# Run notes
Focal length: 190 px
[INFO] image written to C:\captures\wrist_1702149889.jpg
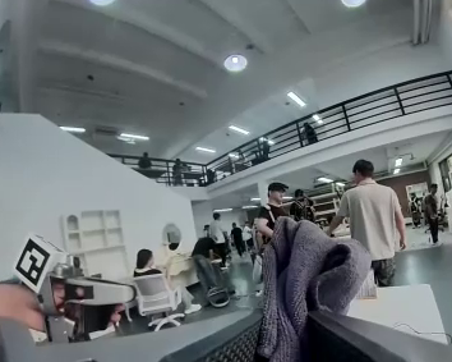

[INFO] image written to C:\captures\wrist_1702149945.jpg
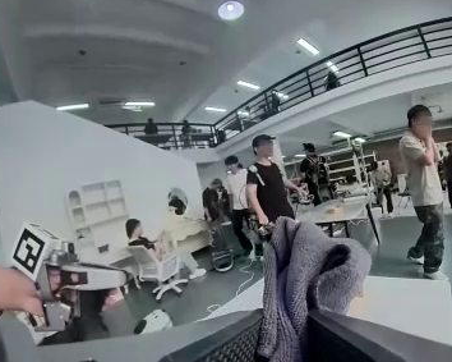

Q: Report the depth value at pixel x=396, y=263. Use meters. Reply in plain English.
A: Pixel x=396, y=263 sits about 1.44m away.
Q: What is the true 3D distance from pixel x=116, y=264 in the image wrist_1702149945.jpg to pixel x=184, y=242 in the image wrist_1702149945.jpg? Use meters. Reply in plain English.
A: About 1.32m.
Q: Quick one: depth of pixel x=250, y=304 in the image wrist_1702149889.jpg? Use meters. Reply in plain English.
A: 2.59m or so.
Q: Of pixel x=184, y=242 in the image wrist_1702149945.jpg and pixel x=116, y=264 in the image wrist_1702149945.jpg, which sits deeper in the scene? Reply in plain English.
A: Pixel x=184, y=242 in the image wrist_1702149945.jpg is further away.
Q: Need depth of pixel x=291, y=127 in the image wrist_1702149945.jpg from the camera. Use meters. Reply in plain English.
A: Estimated at 4.30m.
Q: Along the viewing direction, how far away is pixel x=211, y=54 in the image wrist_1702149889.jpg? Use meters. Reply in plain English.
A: The depth is 5.06m.
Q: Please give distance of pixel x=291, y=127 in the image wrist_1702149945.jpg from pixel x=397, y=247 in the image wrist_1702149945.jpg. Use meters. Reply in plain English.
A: Looks like 3.41m.
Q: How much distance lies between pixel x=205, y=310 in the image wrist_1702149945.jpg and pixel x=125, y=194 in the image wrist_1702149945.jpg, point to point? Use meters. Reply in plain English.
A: Looks like 2.44m.
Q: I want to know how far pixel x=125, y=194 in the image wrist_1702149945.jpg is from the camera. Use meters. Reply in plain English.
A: Depth: 3.42m.
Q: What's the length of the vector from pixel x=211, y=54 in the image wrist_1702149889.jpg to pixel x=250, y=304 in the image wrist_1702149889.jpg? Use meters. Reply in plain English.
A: My estimate is 5.90m.
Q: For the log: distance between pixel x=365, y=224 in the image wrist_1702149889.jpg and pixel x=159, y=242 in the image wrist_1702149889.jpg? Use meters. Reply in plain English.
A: roughly 3.61m
